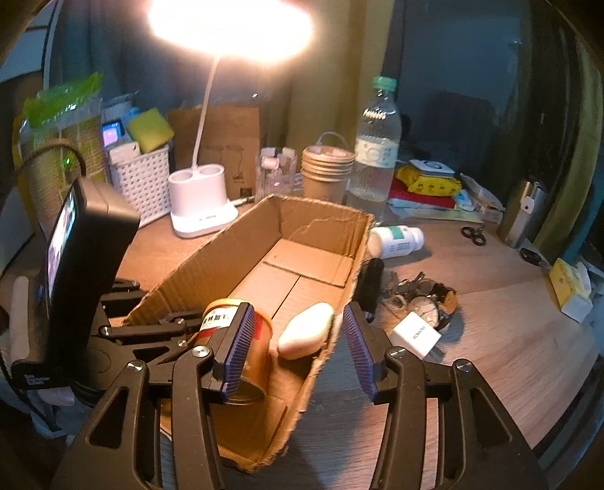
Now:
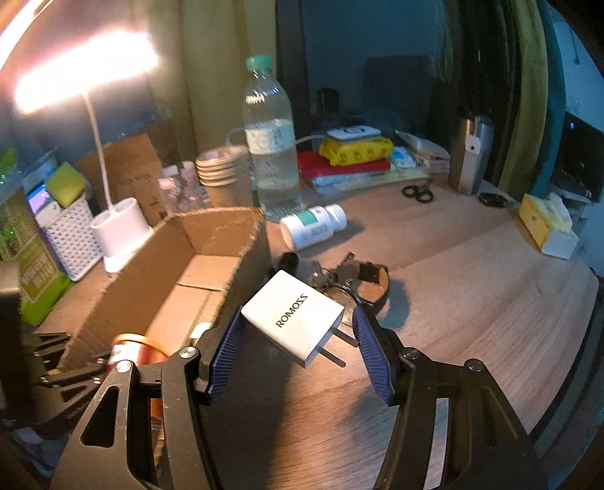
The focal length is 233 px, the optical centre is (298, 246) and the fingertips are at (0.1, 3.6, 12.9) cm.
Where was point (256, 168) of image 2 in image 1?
[356, 175]
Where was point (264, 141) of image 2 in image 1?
[374, 155]
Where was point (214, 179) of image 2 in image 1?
[318, 173]
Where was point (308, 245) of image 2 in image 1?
[390, 256]
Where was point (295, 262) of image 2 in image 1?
[381, 269]
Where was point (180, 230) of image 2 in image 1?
[276, 210]
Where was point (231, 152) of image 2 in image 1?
[335, 153]
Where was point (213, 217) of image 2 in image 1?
[315, 208]
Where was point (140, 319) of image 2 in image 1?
[223, 286]
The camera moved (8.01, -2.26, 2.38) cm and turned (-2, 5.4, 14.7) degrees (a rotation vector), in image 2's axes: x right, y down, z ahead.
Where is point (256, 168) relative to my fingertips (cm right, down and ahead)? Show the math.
Same point in image 1: (356, 175)
Lens distortion: too large to triangulate
Depth by eye ~ 29.2 cm
Right of the camera ~ -5.5 cm
Down from the camera ~ -10.3 cm
From the fingertips = (right, down, depth) - fingertips = (-5.5, -10.3, 29.2) - (0.1, 3.6, 12.9) = (-5.6, -13.9, 16.3) cm
Between the fingers? no
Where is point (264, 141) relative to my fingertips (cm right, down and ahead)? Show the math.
Same point in image 1: (374, 155)
Lens distortion: too large to triangulate
Depth by eye ~ 26.0 cm
Right of the camera ~ -4.1 cm
Down from the camera ~ -12.7 cm
From the fingertips = (right, down, depth) - fingertips = (-4.1, -12.7, 26.0) - (0.1, 3.6, 12.9) = (-4.2, -16.3, 13.1) cm
Between the fingers? no
